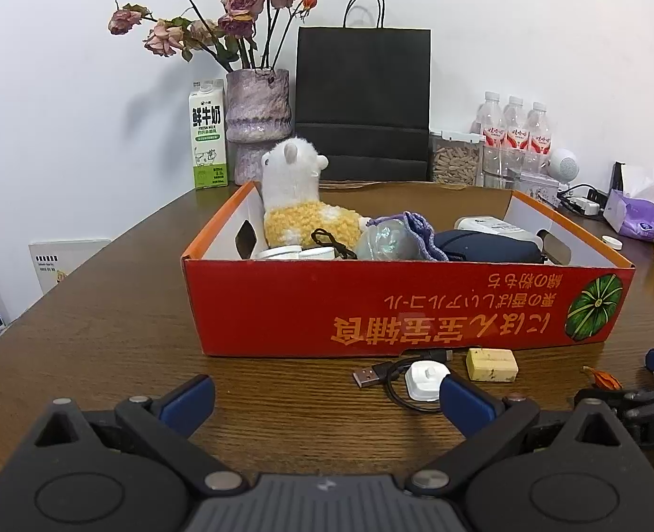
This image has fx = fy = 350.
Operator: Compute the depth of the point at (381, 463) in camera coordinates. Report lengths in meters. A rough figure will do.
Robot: about 0.15 meters
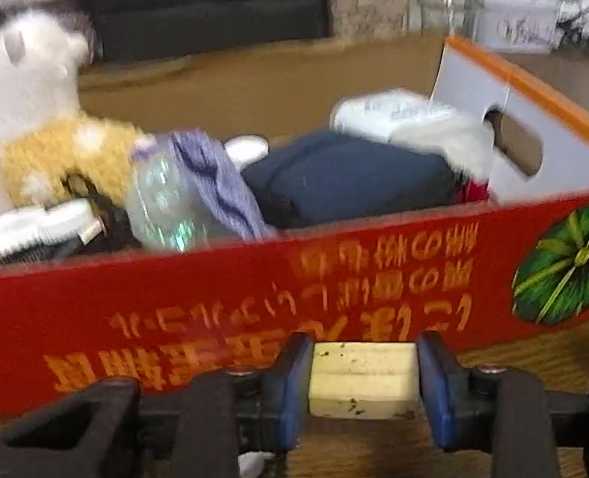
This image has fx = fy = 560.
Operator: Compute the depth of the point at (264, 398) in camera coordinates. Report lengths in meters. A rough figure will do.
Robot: about 0.10 meters
